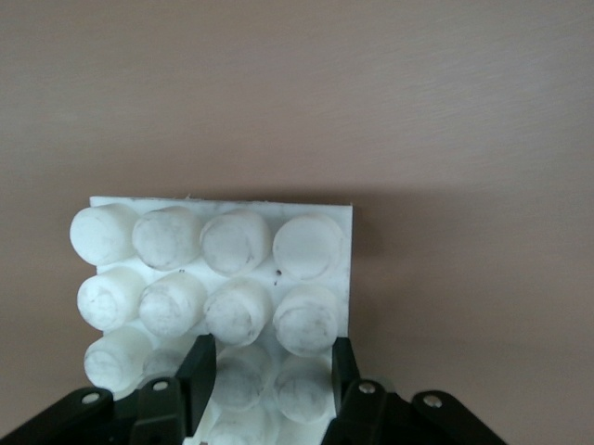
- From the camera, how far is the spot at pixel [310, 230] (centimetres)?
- It's roughly 13.7 centimetres from the lens.
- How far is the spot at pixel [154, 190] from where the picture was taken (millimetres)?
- 177 millimetres or so.
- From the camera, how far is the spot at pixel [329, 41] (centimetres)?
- Roughly 14.9 centimetres.
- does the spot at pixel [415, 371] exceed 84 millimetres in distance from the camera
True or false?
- True.
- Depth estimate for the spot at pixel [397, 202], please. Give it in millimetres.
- Roughly 154 millimetres from the viewpoint.
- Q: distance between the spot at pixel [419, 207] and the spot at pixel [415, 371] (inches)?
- I get 3.0 inches.
